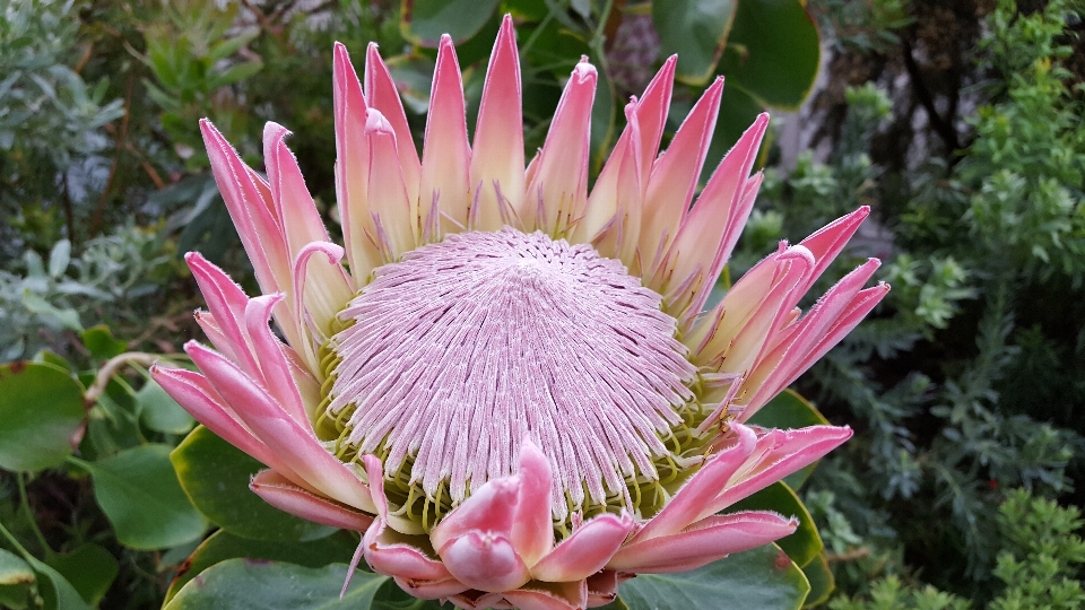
Can you tell me which is farther away, the green leaf at <232, 490> or pixel <96, 267>?
=> pixel <96, 267>
distance from the central flower cone at <511, 376> to pixel <37, 436>?
=> 0.135 metres
the depth at the central flower cone at <511, 376>?
=> 0.253 metres
What distance is the plant stem at <113, 371> from the camera at?
=> 0.298 metres
What's the camera's distance to pixel <37, 436>?
=> 0.276 metres
Report the depth value at pixel <535, 519>.
=> 0.206 metres
Camera distance of pixel <661, 374>?
=> 0.270 metres
